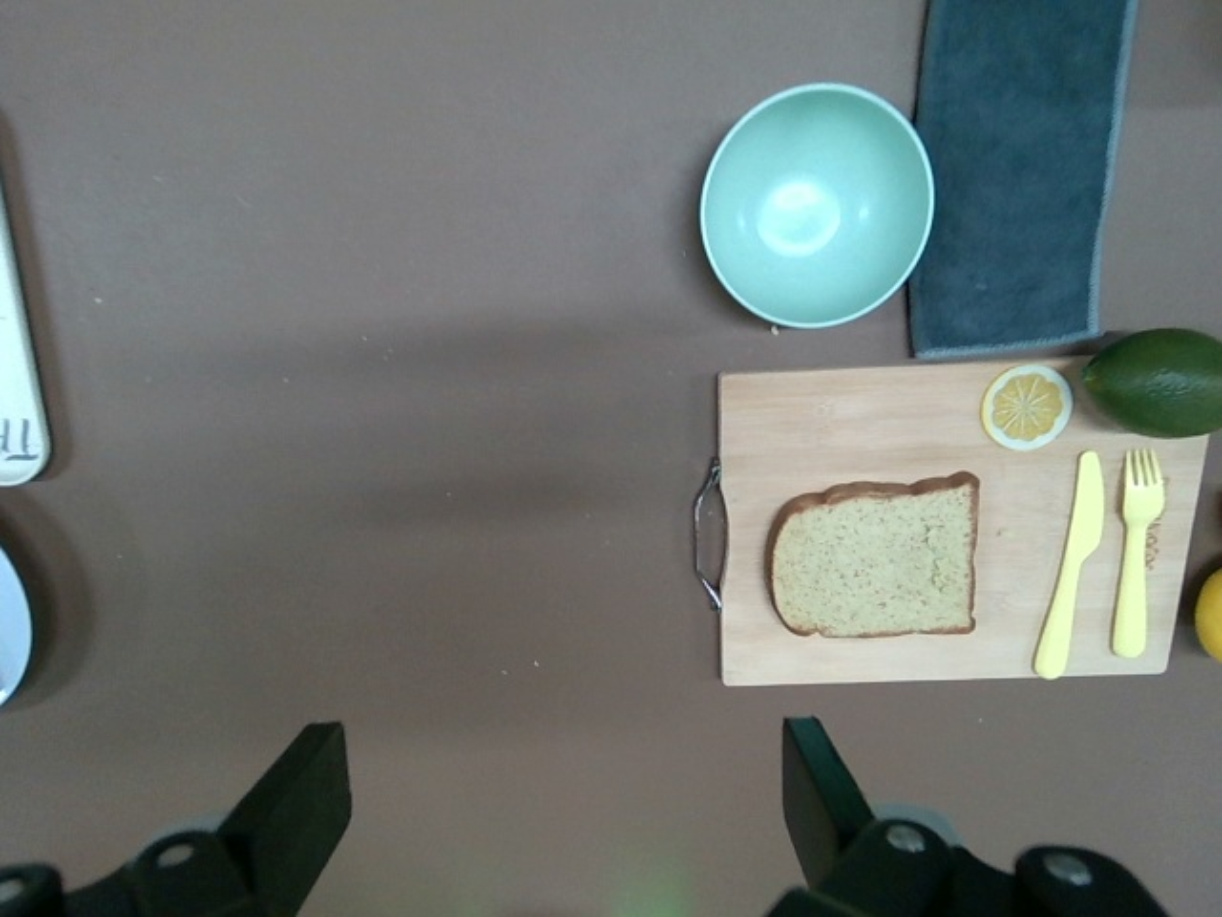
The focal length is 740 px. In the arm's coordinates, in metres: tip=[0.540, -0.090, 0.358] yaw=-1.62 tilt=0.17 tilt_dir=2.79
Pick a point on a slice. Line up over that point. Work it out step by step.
Slice: at (871, 558)
Where the gripper would land: (619, 406)
Offset right in the picture: about 0.174 m
Offset up in the picture: about -0.105 m
Picture right, in the arm's axes = (cos(yaw), sin(yaw)) = (cos(-1.62), sin(-1.62)) = (-0.049, -0.999)
Picture up, in the arm's axes = (-sin(yaw), cos(yaw)) = (0.999, -0.049)
Move = offset right * picture right + offset up * picture up = 0.174 * (-0.049, -0.999) + (-0.105) * (0.999, -0.049) = (-0.113, -0.169) m
Target = tip + move = (0.540, -0.090) + (-0.113, -0.169) = (0.427, -0.259) m
Distance to move = sqrt((-0.113)^2 + (-0.169)^2) = 0.203 m
Lined up to begin with (within 0.02 m)? 0.203 >= 0.02, so no
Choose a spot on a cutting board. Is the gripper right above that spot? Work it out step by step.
Cutting board: at (799, 430)
Where the gripper would land: (619, 406)
Offset right in the picture: about 0.122 m
Offset up in the picture: about -0.016 m
Picture right, in the arm's axes = (cos(yaw), sin(yaw)) = (cos(-1.62), sin(-1.62)) = (-0.049, -0.999)
Picture up, in the arm's axes = (-sin(yaw), cos(yaw)) = (0.999, -0.049)
Move = offset right * picture right + offset up * picture up = 0.122 * (-0.049, -0.999) + (-0.016) * (0.999, -0.049) = (-0.022, -0.121) m
Target = tip + move = (0.540, -0.090) + (-0.022, -0.121) = (0.518, -0.211) m
Distance to move = sqrt((-0.022)^2 + (-0.121)^2) = 0.123 m
Lined up (within 0.02 m)? 0.123 >= 0.02, so no
